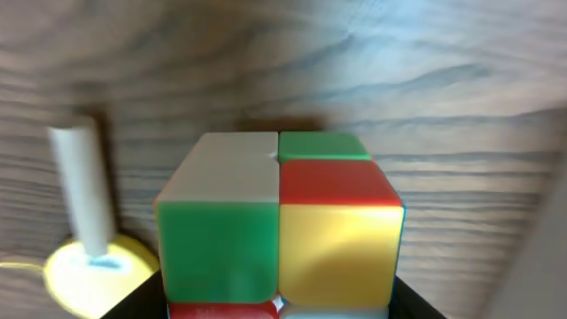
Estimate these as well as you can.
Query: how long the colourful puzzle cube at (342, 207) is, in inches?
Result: 1.3
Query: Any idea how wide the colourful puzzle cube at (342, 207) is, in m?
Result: 0.023
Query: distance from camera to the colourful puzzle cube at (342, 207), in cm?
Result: 6.6
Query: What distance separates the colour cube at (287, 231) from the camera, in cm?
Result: 6.7
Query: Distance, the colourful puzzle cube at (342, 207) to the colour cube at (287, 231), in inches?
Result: 0.4
